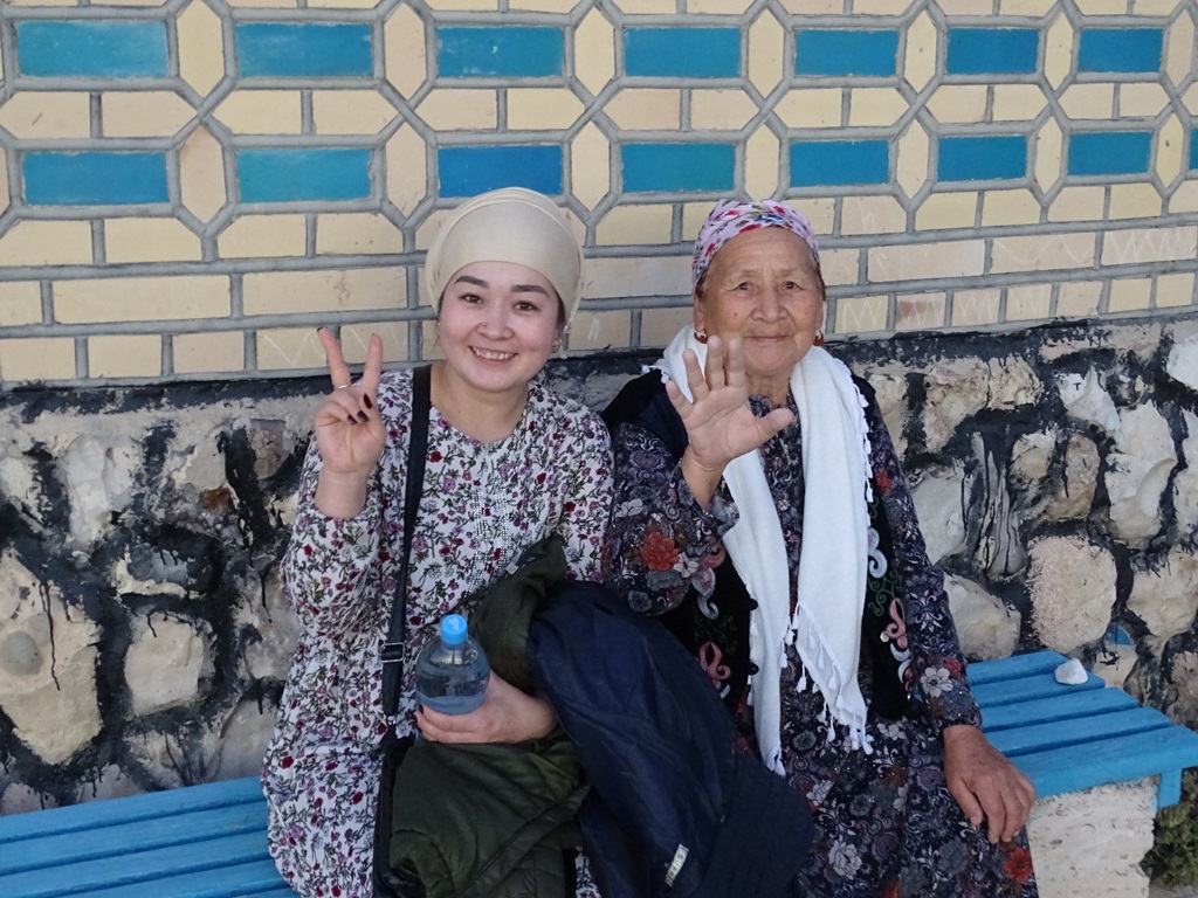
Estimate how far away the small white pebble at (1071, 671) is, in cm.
318.0
